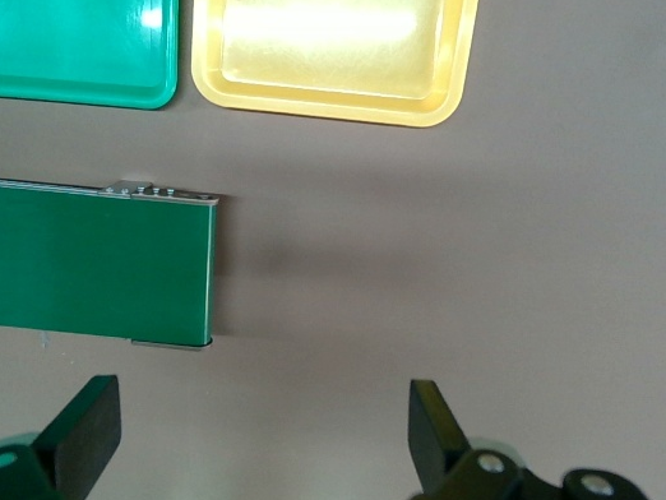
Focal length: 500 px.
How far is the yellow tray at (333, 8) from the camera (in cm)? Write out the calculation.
Actual size ≈ 26.7 cm
Edge pixels: (194, 3), (473, 15)
Apparent size = √((473 - 194)² + (15 - 3)²) = 279 px
Distance = focal length · actual size / apparent size = 500 · 26.7 / 279 = 47.8 cm
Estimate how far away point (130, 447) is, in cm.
62.7
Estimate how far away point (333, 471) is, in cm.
62.3
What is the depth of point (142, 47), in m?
0.506
